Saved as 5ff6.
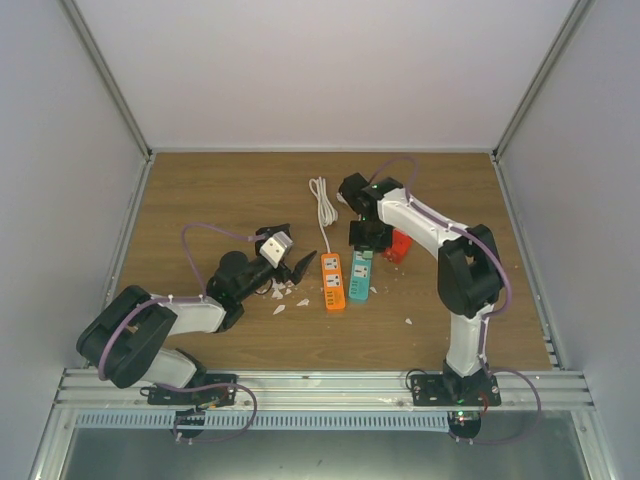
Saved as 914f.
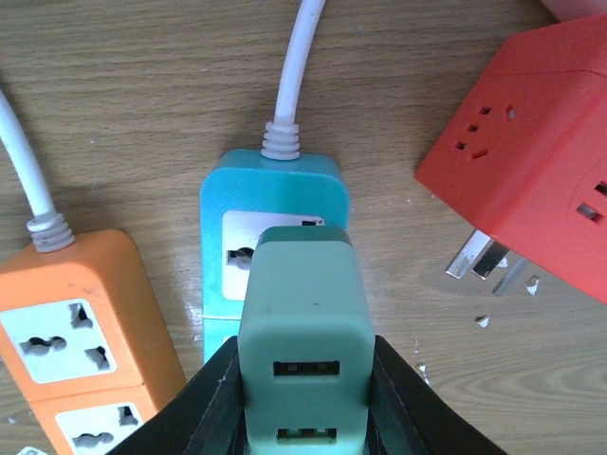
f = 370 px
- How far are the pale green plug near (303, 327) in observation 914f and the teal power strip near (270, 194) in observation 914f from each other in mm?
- 59mm
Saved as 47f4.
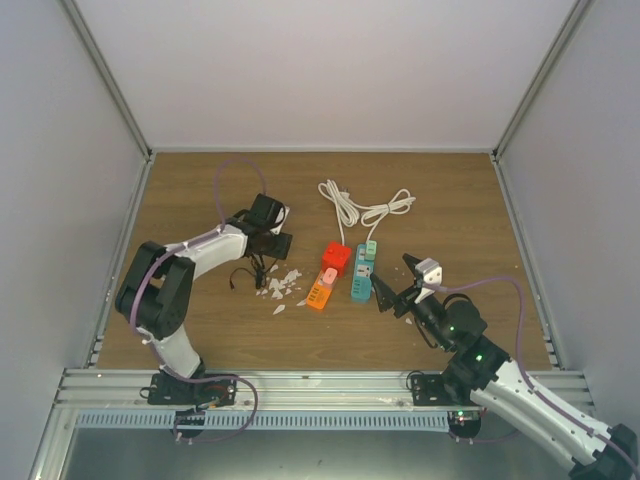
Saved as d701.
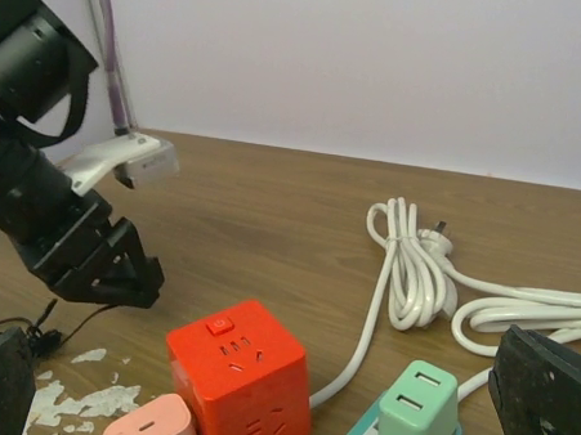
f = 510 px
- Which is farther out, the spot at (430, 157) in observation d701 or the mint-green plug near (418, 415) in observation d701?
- The spot at (430, 157) in observation d701
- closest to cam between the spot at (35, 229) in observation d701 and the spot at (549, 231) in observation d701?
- The spot at (35, 229) in observation d701
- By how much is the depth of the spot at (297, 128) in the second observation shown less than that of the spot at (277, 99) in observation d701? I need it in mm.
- 621mm
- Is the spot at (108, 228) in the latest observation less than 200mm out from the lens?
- No
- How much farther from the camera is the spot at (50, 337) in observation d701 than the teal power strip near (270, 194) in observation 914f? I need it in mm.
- 292mm
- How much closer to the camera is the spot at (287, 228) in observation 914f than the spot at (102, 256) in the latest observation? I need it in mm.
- 230mm
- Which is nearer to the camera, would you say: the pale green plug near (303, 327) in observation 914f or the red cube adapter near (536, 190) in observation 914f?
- The pale green plug
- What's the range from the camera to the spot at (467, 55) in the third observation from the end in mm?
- 132mm
